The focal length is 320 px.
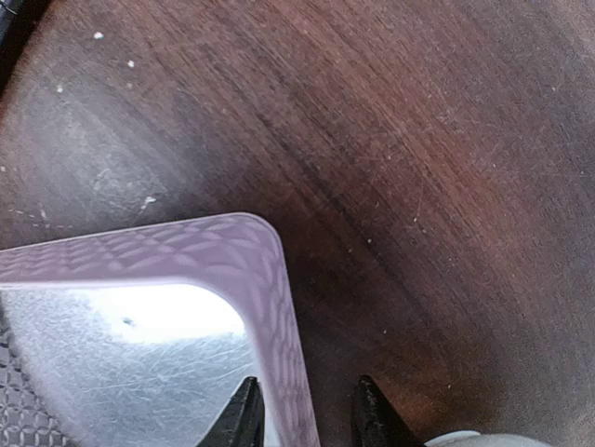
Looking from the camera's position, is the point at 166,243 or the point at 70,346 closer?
the point at 166,243

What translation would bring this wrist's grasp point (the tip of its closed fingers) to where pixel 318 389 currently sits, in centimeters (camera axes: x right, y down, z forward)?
(0.5, 1.4, 2.4)

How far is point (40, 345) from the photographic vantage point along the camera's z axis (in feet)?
0.383

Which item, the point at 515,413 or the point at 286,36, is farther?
the point at 515,413

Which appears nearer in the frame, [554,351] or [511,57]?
[511,57]

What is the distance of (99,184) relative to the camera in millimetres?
98

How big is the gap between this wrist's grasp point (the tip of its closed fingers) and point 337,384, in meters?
0.028

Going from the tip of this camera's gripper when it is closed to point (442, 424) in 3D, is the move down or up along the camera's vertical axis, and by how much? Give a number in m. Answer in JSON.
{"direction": "down", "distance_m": 0.044}

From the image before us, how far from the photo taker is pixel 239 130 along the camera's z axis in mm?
93

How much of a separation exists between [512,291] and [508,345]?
0.090 feet

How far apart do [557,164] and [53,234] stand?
0.203 m

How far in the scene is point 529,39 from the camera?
3.19 inches

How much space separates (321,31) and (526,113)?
0.077m

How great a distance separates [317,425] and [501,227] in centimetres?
11.2

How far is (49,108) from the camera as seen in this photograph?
91 millimetres

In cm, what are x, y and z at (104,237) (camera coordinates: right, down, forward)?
(-7.0, 0.6, 9.7)

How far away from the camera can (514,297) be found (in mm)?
105

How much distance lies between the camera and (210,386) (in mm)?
116

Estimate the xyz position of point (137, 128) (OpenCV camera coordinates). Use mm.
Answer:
(-55, -31, 93)

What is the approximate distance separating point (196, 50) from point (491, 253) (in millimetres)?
123

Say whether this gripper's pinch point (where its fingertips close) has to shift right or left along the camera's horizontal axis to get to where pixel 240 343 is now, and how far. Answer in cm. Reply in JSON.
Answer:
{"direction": "left", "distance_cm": 2.5}

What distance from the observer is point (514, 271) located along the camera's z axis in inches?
4.02

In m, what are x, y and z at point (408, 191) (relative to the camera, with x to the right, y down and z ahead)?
(0.034, -0.009, 0.096)

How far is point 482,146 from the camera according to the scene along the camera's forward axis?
0.092 metres
